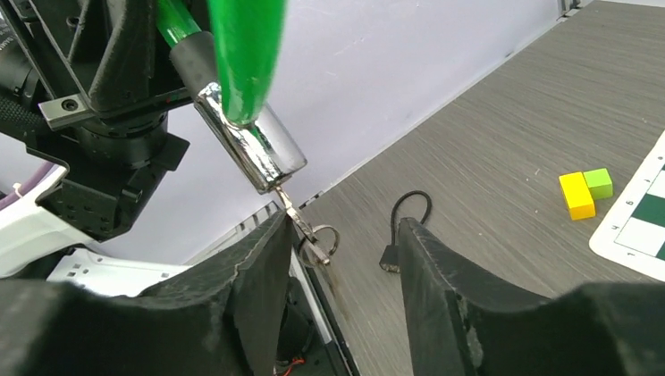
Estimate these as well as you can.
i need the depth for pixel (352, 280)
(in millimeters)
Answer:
541
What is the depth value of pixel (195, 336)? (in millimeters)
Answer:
59
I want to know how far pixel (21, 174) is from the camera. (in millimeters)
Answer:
591
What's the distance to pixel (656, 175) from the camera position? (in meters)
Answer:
0.417
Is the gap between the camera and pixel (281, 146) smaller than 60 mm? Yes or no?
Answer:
no
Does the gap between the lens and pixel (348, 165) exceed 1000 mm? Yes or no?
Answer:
no
